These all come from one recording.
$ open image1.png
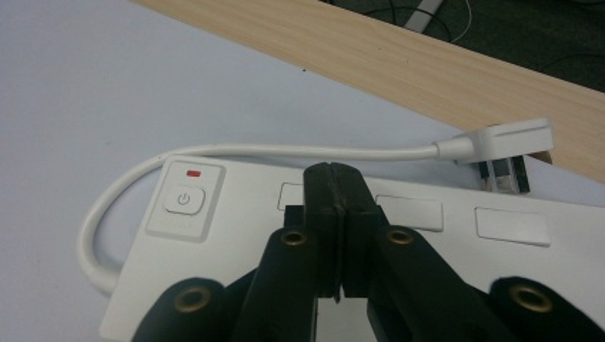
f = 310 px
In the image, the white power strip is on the right.
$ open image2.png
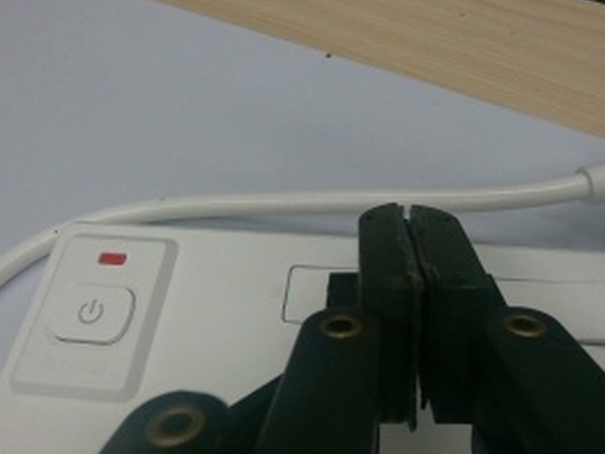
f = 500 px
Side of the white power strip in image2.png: left.
